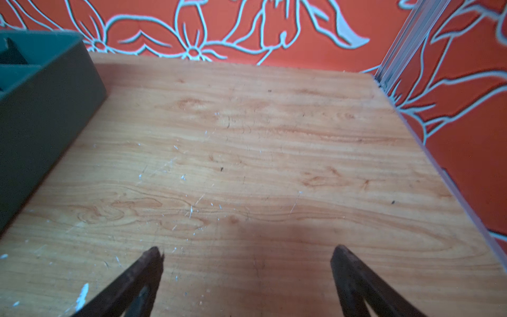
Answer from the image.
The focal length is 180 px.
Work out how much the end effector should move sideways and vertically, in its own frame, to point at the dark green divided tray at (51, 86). The gripper should go 22.6 centimetres to the left and 6.0 centimetres up.
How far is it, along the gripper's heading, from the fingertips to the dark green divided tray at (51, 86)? 15.9 centimetres more.
